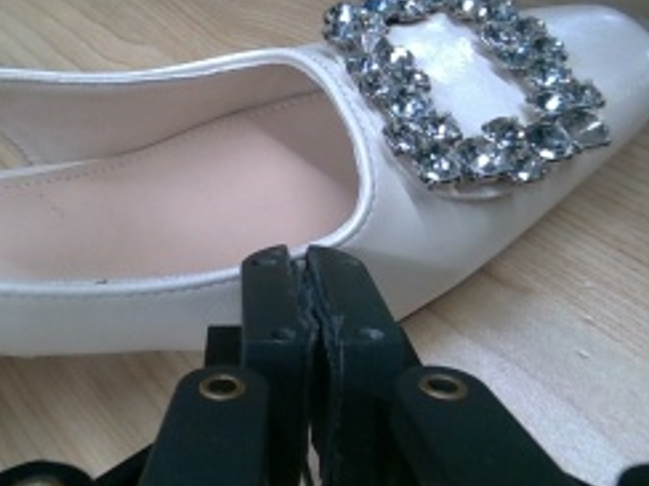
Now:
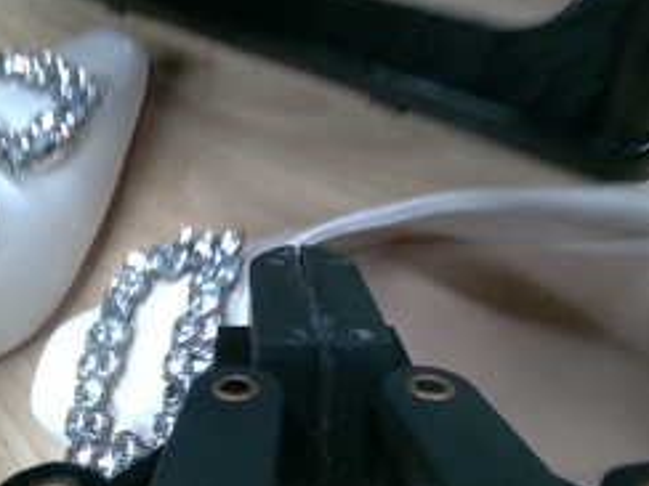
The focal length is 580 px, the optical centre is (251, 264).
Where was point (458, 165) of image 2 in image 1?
out of view
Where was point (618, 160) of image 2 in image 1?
out of view
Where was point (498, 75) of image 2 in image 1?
out of view
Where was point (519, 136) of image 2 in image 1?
out of view
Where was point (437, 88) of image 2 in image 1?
out of view
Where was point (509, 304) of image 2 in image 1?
out of view
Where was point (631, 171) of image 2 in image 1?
out of view
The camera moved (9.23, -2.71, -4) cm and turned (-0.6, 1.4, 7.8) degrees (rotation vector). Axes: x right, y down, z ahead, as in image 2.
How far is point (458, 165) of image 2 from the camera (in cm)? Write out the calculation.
In image 1: out of view, so can't triangulate
Estimated depth ≈ 15.8 cm
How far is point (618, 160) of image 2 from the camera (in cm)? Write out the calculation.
In image 1: out of view, so can't triangulate
Estimated depth ≈ 13.5 cm
